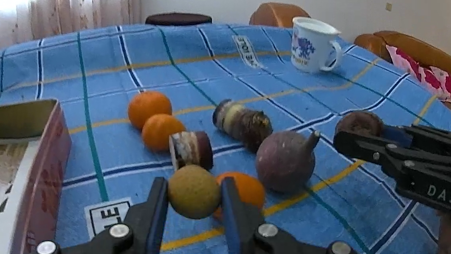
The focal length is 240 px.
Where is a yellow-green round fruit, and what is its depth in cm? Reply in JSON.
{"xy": [193, 189], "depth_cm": 10.8}
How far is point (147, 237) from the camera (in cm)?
7.7
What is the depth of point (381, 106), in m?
0.33
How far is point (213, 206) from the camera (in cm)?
10.9
